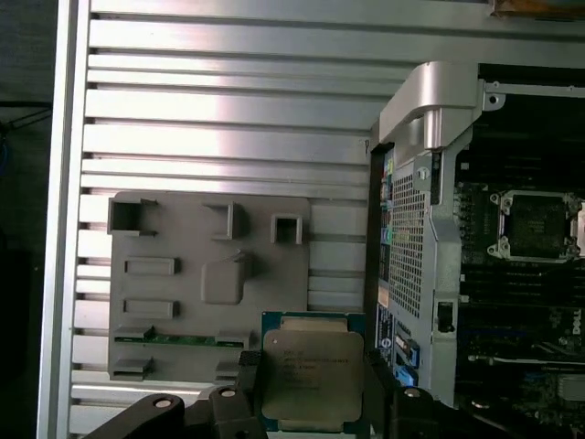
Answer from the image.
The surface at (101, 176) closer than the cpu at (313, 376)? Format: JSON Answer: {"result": false}
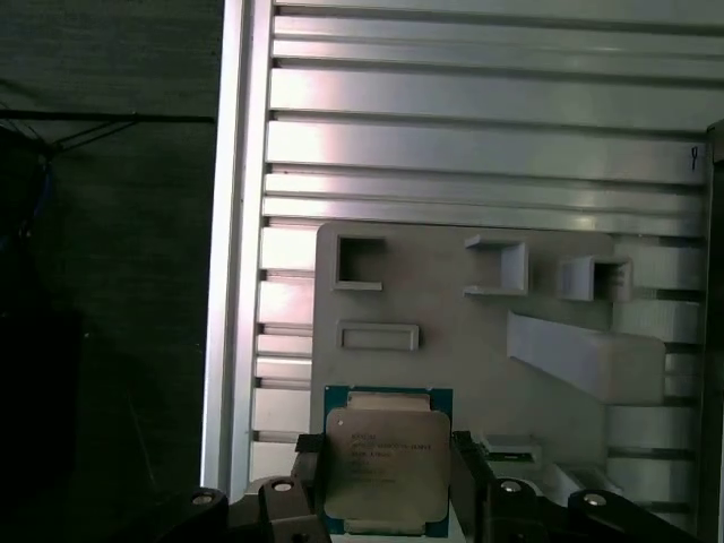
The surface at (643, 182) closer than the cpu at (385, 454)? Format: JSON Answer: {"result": false}
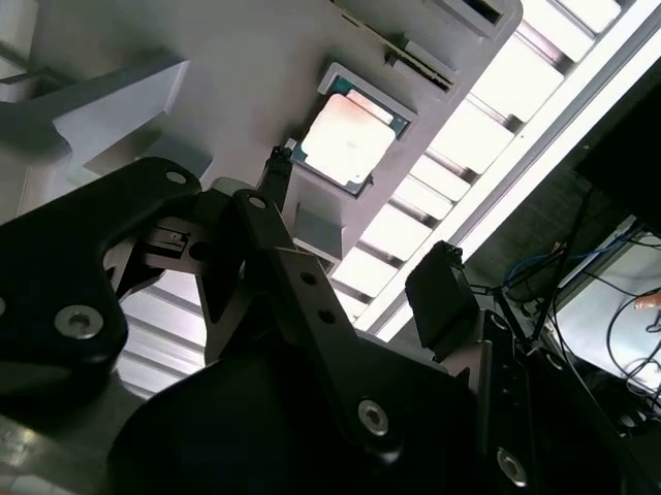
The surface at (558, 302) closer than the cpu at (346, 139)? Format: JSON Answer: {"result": false}
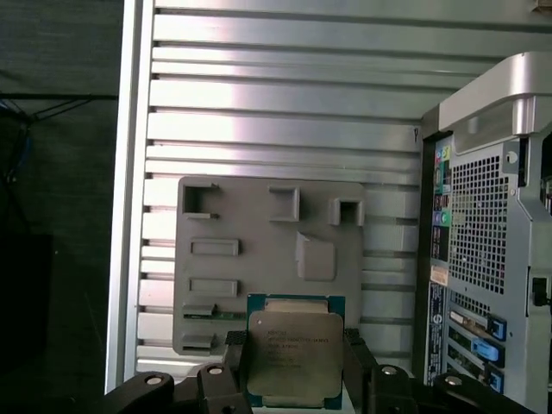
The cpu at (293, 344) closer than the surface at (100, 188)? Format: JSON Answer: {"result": true}
